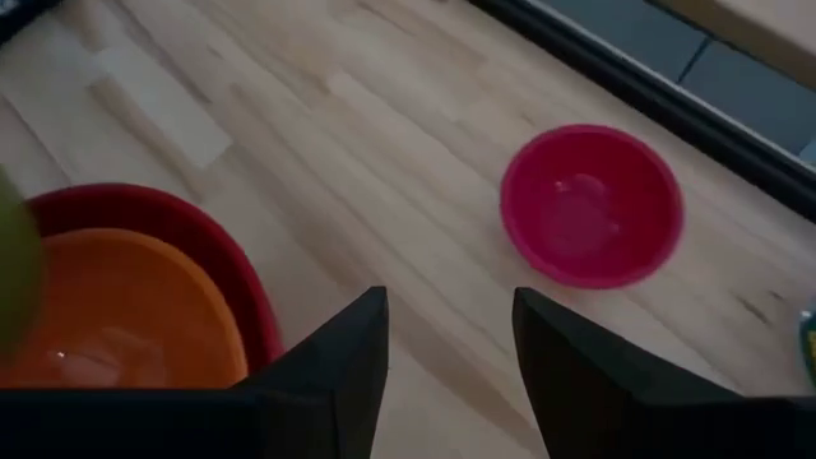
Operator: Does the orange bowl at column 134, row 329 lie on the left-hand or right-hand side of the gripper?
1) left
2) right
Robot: 1) left
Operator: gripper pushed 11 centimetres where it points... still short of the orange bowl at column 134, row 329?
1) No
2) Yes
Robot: 2) Yes
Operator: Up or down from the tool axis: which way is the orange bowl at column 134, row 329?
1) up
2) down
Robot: 2) down
